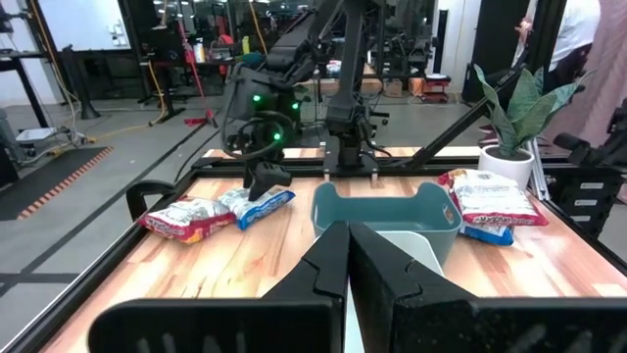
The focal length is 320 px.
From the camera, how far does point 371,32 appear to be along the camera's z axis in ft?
2.113

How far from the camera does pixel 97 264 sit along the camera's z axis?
18.31 inches

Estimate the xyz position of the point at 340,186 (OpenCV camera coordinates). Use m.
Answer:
(0.051, 0.016, 0.689)

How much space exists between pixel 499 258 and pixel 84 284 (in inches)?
23.17

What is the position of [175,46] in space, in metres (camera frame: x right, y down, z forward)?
(-1.706, -1.606, 3.815)

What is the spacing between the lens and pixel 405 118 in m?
3.862

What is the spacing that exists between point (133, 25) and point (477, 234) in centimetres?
459.3

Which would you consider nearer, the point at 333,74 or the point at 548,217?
the point at 548,217

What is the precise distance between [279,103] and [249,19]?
161.09 inches

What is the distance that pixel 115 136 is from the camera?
12.332 feet

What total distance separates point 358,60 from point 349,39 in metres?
0.043

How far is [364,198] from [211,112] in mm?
4107

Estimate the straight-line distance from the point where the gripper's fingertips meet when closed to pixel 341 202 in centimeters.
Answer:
42.2

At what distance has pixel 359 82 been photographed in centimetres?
65.8

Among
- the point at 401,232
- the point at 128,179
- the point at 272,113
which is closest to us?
the point at 401,232

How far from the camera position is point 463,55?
14.700 ft

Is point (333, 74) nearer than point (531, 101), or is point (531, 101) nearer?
point (531, 101)

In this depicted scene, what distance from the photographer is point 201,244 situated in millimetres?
525

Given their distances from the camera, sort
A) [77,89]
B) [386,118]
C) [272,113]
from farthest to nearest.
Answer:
[77,89] → [386,118] → [272,113]

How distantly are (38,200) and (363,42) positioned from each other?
9.548ft

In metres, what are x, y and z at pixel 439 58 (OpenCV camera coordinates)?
(1.770, -1.744, 4.551)

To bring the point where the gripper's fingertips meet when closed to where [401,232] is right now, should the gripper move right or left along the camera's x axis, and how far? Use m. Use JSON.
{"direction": "right", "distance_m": 0.093}

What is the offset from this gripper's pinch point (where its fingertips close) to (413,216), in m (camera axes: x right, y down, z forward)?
(0.151, 0.042, 0.417)

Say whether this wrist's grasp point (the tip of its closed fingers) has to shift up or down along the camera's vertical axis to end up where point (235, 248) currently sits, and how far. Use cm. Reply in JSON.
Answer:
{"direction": "down", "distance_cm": 9.3}

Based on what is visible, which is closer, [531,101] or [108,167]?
[531,101]

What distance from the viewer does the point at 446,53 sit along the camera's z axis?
14.803 ft

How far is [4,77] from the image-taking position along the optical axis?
3838mm
